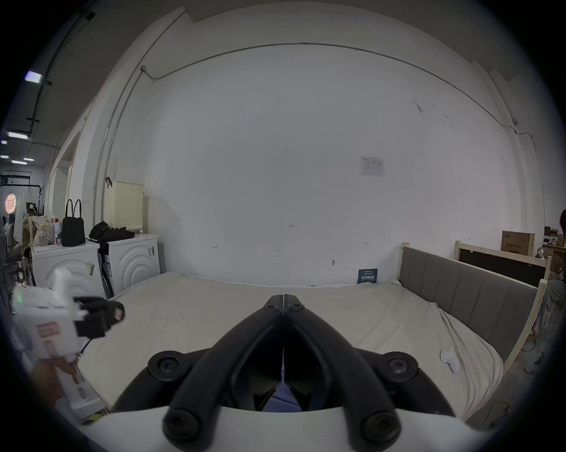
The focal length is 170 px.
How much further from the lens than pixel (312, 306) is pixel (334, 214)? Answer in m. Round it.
About 0.4 metres
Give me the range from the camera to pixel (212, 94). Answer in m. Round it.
About 1.3 metres
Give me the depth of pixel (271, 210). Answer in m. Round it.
About 1.3 metres
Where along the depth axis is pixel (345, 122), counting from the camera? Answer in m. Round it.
About 1.2 metres
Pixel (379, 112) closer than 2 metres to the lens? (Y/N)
Y
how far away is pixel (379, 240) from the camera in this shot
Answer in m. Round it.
About 1.2 metres
